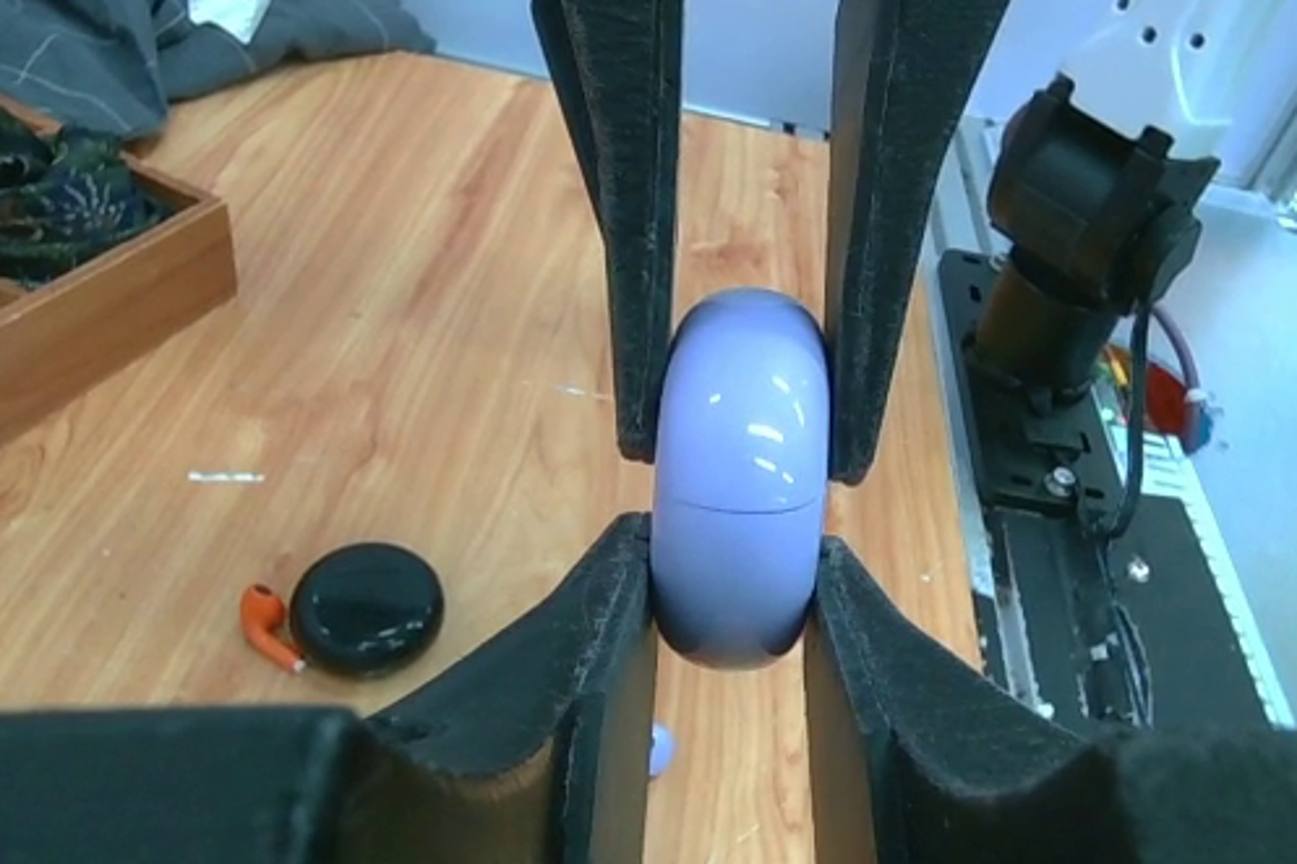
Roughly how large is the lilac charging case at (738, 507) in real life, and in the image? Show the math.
Actual size ≈ 4.5 cm
Edge pixels: (727, 667), (754, 290)
Apparent size = √((754 − 727)² + (667 − 290)²) = 378 px
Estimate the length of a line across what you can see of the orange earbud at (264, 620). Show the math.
Actual size ≈ 2.7 cm
Edge pixels: (252, 585), (279, 664)
Apparent size = √((279 − 252)² + (664 − 585)²) = 83 px
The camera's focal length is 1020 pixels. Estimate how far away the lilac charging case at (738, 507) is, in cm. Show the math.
Depth = focal length × actual size ÷ apparent size = 1020 × 4.5 ÷ 378 = 12.1 cm
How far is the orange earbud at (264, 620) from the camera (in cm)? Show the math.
Depth = focal length × actual size ÷ apparent size = 1020 × 2.7 ÷ 83 = 33.2 cm
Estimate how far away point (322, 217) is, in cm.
51.0
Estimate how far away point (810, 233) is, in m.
0.599
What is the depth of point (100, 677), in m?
0.315
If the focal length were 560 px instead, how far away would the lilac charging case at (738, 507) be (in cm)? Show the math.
Depth = focal length × actual size ÷ apparent size = 560 × 4.5 ÷ 378 = 6.7 cm
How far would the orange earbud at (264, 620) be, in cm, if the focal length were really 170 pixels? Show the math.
Depth = focal length × actual size ÷ apparent size = 170 × 2.7 ÷ 83 = 5.5 cm
